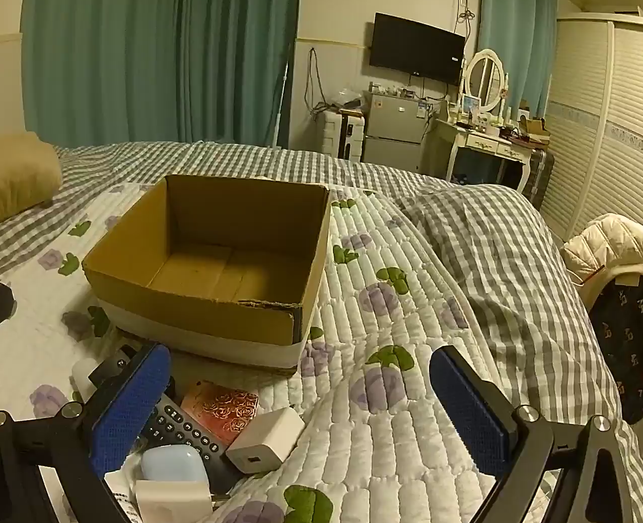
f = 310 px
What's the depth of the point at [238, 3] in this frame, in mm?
1686 millimeters
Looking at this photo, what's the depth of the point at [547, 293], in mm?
268 millimeters
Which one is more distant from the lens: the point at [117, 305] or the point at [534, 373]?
the point at [117, 305]
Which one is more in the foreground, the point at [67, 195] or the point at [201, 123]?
the point at [67, 195]
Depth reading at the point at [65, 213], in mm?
348 millimeters
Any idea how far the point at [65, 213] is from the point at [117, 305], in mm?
248 millimeters
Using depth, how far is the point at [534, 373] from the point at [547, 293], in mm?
115 millimeters
